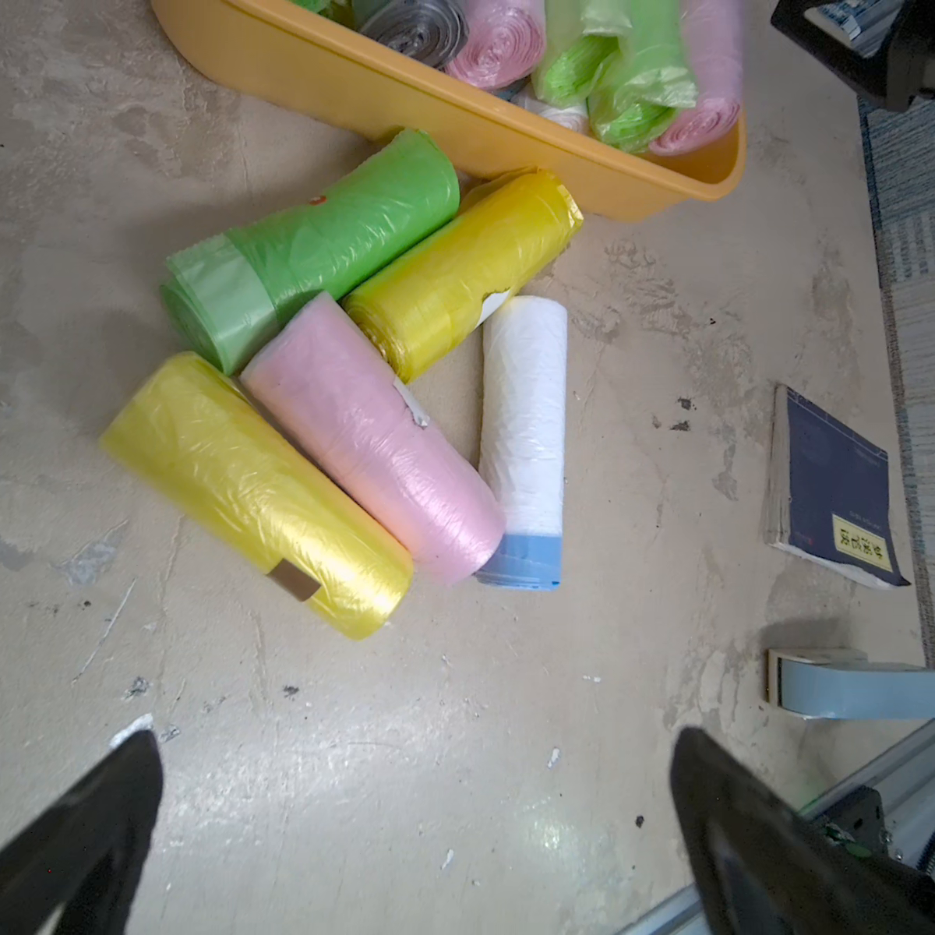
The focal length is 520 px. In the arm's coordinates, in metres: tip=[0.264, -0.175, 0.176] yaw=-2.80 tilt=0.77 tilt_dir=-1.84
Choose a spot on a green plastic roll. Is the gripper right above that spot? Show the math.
Green plastic roll: pixel (244, 280)
Spot straight below the gripper: (247, 621)
Error right in the picture ≈ -0.015 m
Error up in the picture ≈ 0.129 m
Picture right, in the arm's axes = (cos(yaw), sin(yaw)) = (cos(-2.80), sin(-2.80)) = (-0.942, -0.335)
Picture up, in the arm's axes = (-sin(yaw), cos(yaw)) = (0.335, -0.942)
Move = error right · picture right + error up · picture up = -0.015 · (-0.942, -0.335) + 0.129 · (0.335, -0.942) = (0.057, -0.116) m
Target = tip + move = (0.264, -0.175) + (0.057, -0.116) = (0.321, -0.291) m
Distance to move = √(0.057² + (-0.116)²) = 0.129 m
Lined up (within 0.02 m)? 0.129 ≥ 0.02, so no
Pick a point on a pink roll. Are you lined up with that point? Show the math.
Pink roll: pixel (332, 394)
Spot straight below the gripper: (247, 621)
Error right in the picture ≈ 0.020 m
Error up in the picture ≈ 0.088 m
Picture right, in the arm's axes = (cos(yaw), sin(yaw)) = (cos(-2.80), sin(-2.80)) = (-0.942, -0.335)
Picture up, in the arm's axes = (-sin(yaw), cos(yaw)) = (0.335, -0.942)
Move = error right · picture right + error up · picture up = 0.020 · (-0.942, -0.335) + 0.088 · (0.335, -0.942) = (0.011, -0.090) m
Target = tip + move = (0.264, -0.175) + (0.011, -0.090) = (0.275, -0.265) m
Distance to move = √(0.011² + (-0.090)²) = 0.091 m
Lined up (within 0.02 m)? 0.091 ≥ 0.02, so no
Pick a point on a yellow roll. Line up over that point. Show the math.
Yellow roll: pixel (187, 436)
Spot straight below the gripper: (247, 621)
Error right in the picture ≈ -0.032 m
Error up in the picture ≈ 0.069 m
Picture right, in the arm's axes = (cos(yaw), sin(yaw)) = (cos(-2.80), sin(-2.80)) = (-0.942, -0.335)
Picture up, in the arm's axes = (-sin(yaw), cos(yaw)) = (0.335, -0.942)
Move = error right · picture right + error up · picture up = -0.032 · (-0.942, -0.335) + 0.069 · (0.335, -0.942) = (0.053, -0.054) m
Target = tip + move = (0.264, -0.175) + (0.053, -0.054) = (0.317, -0.229) m
Distance to move = √(0.053² + (-0.054)²) = 0.076 m
Lined up to begin with (within 0.02 m)? 0.076 ≥ 0.02, so no
